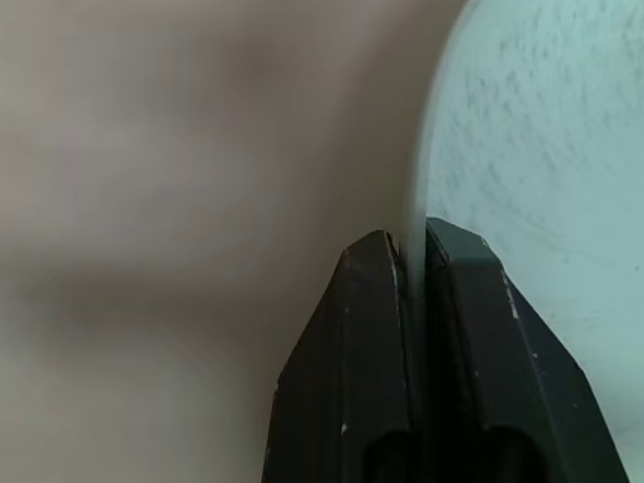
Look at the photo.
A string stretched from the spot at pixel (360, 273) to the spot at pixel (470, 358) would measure 1.8 cm.
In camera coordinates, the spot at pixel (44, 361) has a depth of 9.8 cm.
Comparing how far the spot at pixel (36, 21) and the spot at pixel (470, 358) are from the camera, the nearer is the spot at pixel (470, 358).
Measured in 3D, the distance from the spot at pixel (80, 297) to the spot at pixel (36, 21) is 5.3 cm.
